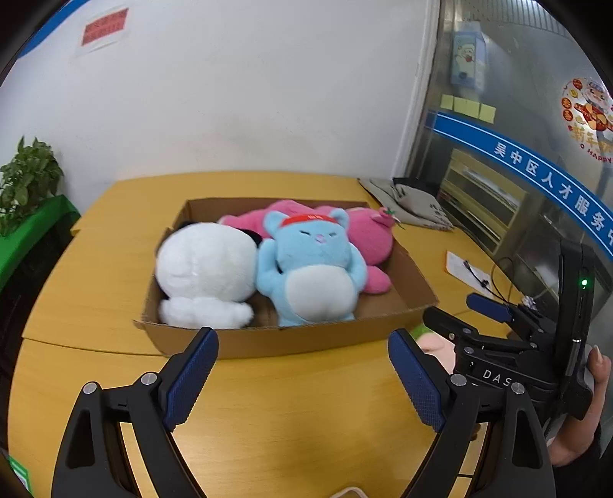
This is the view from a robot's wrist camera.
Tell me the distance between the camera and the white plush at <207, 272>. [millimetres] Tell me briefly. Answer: Approximately 271 millimeters.
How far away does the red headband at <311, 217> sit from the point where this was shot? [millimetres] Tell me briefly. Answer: Around 355 millimeters.
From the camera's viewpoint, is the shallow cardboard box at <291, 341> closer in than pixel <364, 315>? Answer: yes
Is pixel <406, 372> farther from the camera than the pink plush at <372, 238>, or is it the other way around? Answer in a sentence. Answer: It would be the pink plush at <372, 238>.
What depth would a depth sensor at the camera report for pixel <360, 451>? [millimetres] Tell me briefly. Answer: 227 millimeters, roughly.
